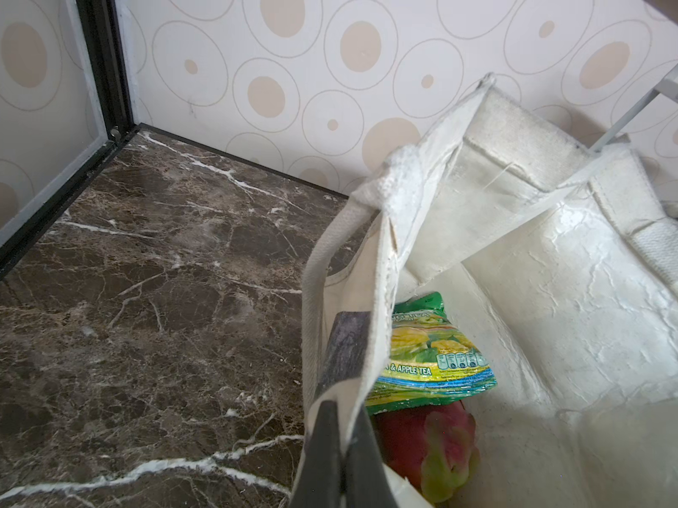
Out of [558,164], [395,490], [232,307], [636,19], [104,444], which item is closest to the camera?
[395,490]

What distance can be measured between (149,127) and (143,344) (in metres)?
0.352

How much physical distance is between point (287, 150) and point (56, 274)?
35.4 centimetres

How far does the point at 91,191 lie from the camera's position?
349 millimetres

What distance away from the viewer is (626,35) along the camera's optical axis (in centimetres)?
38.5

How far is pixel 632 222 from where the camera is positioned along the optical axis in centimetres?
20.1

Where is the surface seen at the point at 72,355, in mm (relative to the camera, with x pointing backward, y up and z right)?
(-252, -84, -236)

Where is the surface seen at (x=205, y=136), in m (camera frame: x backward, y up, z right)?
(-0.494, 0.190, -0.231)

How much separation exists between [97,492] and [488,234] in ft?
1.142

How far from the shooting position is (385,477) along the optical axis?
6.3 centimetres

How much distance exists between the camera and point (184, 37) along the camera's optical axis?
0.396 meters

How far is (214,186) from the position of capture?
0.428 meters

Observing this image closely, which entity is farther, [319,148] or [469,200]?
[319,148]

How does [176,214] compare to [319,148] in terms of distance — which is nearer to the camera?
[176,214]

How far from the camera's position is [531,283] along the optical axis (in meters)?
0.255

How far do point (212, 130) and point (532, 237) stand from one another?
1.601ft

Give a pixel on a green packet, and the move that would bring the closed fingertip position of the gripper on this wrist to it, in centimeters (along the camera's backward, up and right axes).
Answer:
(429, 352), offset (-15.6, -3.0, 8.0)

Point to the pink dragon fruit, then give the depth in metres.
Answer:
(425, 443), 0.234 metres

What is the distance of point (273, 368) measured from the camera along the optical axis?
12.12 inches
